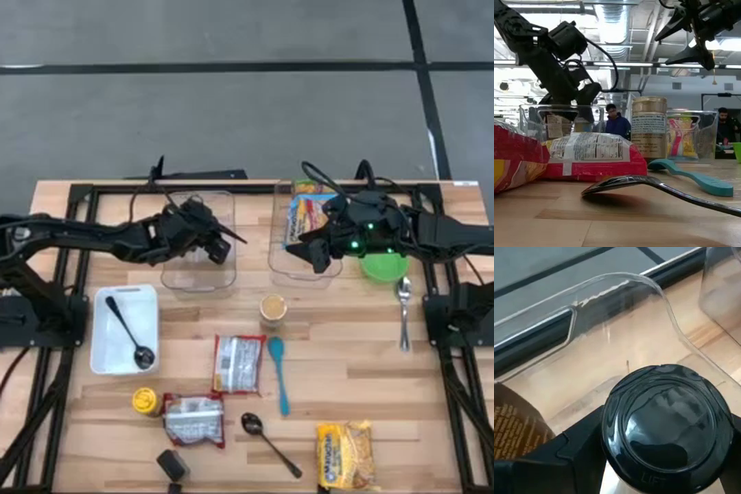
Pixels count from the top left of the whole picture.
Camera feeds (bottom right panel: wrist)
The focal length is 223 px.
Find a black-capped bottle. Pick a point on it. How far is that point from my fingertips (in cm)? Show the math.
Where the fingertips would meet: pixel (660, 411), depth: about 11.0 cm
Black-capped bottle: pixel (667, 421), depth: about 7.4 cm
Forward = object depth - fingertip depth = 7.4 - 11.0 = -3.6 cm
Right of the fingertips: about -0.1 cm
Down from the fingertips: about -0.3 cm
Straight-line distance = sqrt(forward^2 + right^2 + down^2) = sqrt((-3.6)^2 + (-0.1)^2 + (-0.3)^2) = 3.6 cm
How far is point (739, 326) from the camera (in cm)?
25.8
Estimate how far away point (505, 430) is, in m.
0.095
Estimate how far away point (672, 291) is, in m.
0.290
